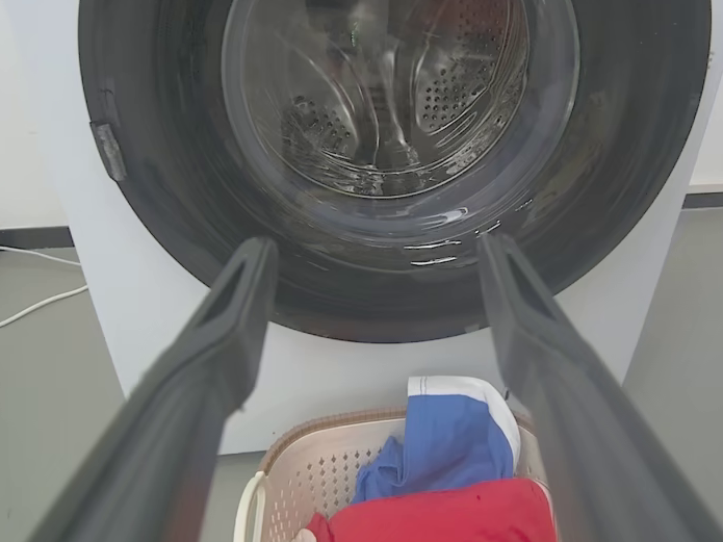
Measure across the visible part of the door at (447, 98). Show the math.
Actual size ≈ 48.6 cm
Opposite edges: (85, 98), (698, 98)
Size in the image = 698 - 85 = 613 px
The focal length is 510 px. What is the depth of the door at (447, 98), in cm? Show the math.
Distance = focal length × actual size / size in the image = 510 × 48.6 / 613 = 40.4 cm
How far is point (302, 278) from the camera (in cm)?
48.2
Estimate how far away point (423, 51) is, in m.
0.468
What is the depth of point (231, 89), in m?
0.437
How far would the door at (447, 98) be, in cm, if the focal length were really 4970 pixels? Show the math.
Distance = focal length × actual size / size in the image = 4970 × 48.6 / 613 = 394.0 cm
